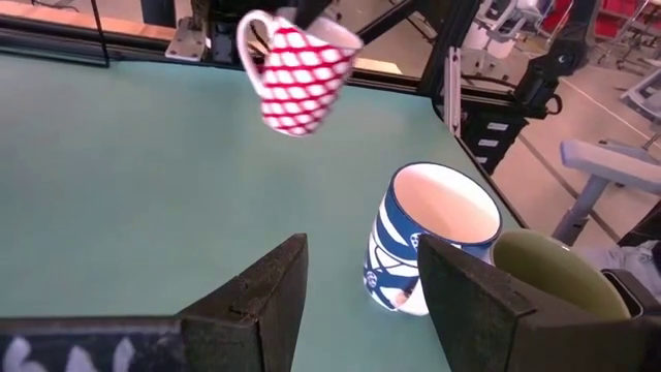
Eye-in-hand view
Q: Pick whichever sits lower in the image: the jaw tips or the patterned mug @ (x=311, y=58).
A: the jaw tips
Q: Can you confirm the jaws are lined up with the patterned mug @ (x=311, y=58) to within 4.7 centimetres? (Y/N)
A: N
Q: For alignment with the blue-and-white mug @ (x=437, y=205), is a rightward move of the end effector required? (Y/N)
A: Y
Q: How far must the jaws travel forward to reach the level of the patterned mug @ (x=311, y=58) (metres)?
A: 0.201 metres
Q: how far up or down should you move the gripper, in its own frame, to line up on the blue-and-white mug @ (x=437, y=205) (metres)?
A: 0.048 metres down
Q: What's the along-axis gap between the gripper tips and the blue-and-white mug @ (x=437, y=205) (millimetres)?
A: 151 millimetres
